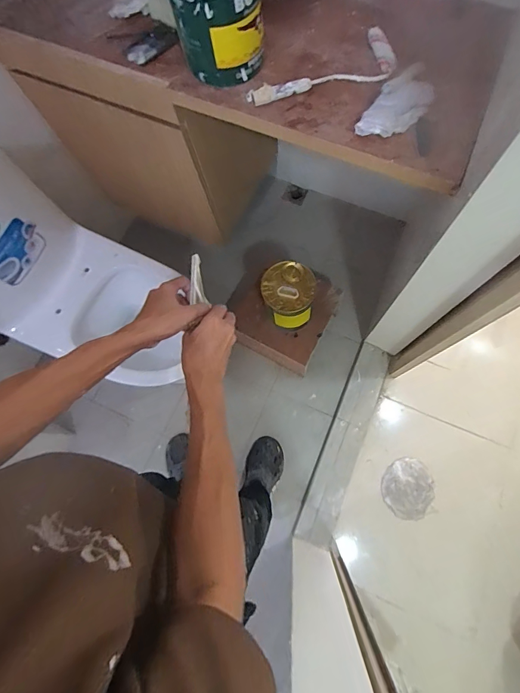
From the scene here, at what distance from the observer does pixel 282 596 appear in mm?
1119

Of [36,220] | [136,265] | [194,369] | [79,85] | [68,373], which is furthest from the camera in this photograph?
[136,265]

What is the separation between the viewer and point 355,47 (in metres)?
0.703

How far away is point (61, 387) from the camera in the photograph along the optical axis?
1.563ft

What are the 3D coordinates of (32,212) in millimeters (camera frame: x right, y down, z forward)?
(-579, -358, 1004)

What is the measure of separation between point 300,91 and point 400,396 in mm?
1068

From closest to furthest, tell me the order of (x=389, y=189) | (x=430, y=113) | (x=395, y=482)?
1. (x=430, y=113)
2. (x=395, y=482)
3. (x=389, y=189)

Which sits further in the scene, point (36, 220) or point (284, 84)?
point (36, 220)

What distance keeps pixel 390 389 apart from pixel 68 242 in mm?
1151

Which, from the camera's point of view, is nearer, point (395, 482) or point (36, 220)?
point (36, 220)

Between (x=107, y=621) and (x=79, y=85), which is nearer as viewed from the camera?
(x=107, y=621)

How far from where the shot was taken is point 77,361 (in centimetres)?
48.3

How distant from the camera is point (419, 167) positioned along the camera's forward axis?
643mm

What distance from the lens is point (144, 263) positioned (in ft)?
3.941

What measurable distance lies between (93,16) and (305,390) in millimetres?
1200

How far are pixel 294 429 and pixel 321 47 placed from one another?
1126mm

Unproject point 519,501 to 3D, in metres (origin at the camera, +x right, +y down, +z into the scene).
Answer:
(0.843, 0.484, 1.245)

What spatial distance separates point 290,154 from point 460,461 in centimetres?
132.2

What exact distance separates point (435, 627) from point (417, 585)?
114mm

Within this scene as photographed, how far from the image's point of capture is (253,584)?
1204mm

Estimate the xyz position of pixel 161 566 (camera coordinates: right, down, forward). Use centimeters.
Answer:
(-9.1, 20.8, 41.8)

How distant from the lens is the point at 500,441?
1.279 metres

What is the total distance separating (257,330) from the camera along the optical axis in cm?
127.3
